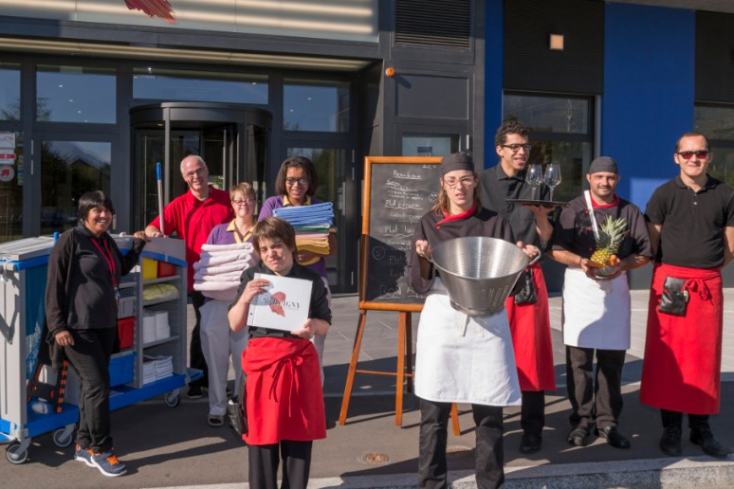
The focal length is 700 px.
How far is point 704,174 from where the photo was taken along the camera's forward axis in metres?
4.42

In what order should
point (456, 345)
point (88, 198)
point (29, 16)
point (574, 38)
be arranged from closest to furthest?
1. point (456, 345)
2. point (88, 198)
3. point (29, 16)
4. point (574, 38)

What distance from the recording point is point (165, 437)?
4.63 m

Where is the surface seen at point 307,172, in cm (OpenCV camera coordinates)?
(-41, -50, 480)

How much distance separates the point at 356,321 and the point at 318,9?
4.51 m

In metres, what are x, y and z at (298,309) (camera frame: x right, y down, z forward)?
(-0.34, 0.32, 3.41)

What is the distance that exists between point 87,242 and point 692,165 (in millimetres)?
3693

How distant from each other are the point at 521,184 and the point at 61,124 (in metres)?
7.99

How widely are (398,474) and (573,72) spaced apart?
9808 mm

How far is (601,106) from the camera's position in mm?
12322

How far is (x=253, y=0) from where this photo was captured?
9731mm

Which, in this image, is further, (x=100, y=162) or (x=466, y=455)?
(x=100, y=162)

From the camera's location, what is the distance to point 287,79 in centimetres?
1096

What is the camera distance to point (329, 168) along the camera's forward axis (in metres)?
11.2

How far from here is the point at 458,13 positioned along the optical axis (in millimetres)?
10454

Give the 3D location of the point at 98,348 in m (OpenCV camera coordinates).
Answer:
(-1.57, 0.61, 4.05)

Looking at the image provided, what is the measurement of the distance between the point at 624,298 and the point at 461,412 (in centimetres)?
158

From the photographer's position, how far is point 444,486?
3.49m

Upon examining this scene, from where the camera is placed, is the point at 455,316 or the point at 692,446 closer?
the point at 455,316

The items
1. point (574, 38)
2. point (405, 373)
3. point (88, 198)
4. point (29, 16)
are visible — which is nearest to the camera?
point (88, 198)

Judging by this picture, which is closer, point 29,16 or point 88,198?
point 88,198

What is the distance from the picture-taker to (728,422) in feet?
16.7

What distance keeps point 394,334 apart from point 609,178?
14.7 ft
